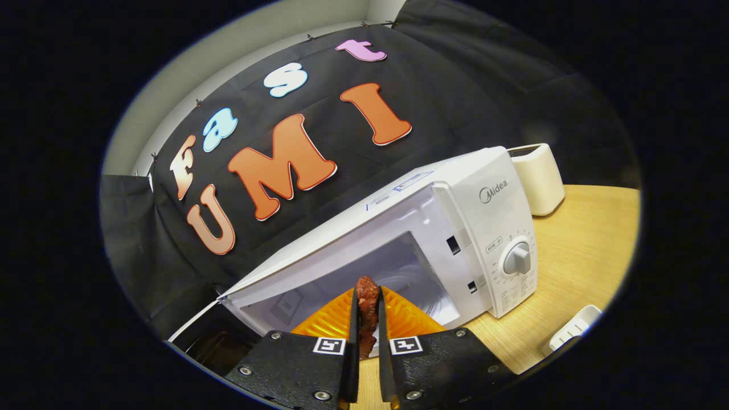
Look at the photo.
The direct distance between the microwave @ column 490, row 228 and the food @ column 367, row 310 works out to 5 in.
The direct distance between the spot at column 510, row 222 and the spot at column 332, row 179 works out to 19 in.
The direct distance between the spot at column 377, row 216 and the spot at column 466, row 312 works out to 8 in.
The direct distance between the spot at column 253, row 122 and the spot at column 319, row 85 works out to 11 in.
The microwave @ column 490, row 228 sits 5 in from the camera.
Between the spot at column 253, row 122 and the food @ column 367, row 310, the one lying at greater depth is the spot at column 253, row 122.
